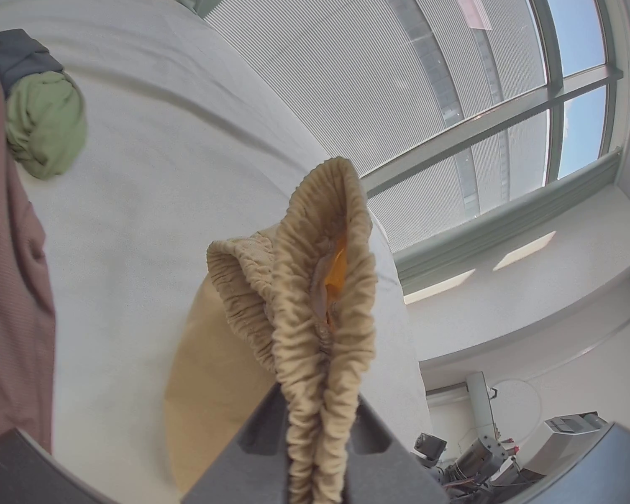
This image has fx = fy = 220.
Estimate how far from the lens pixel (x=318, y=67) is. I need it in millimetres. 858 millimetres
Please determine whether pixel (x=385, y=388) is closer to the camera than pixel (x=203, y=228). no
Okay, how far behind pixel (x=172, y=280) does pixel (x=483, y=137) sit? I need it in millimetres. 815 millimetres
Estimate the distance that separates pixel (x=203, y=228) and pixel (x=250, y=108). I need it in millimetres. 448 millimetres
